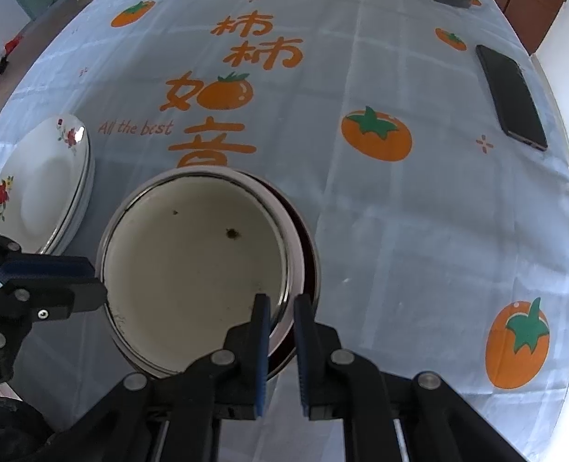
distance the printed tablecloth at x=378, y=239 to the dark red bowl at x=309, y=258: 85 millimeters
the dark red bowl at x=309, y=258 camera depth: 136 millimeters
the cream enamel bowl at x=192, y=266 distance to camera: 166 millimeters
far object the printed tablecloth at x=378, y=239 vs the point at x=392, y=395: the printed tablecloth at x=378, y=239
